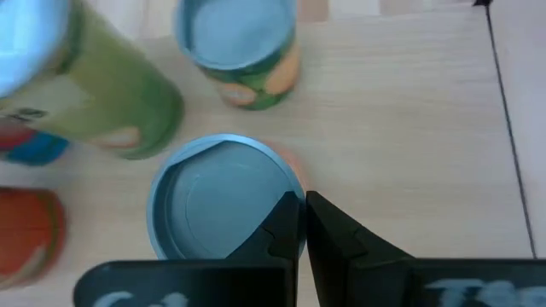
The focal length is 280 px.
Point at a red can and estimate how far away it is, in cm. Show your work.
Position in the image: (32, 225)
Opposite edges: (32, 189), (32, 280)
Size in the image = 280 - 189 = 91 px
True size ≈ 5.9 cm
Distance from the camera = focal length × true size / size in the image = 280 × 5.9 / 91 = 18.2 cm
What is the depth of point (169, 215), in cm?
11.5
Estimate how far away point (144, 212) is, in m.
0.188
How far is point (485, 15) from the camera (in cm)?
18.3
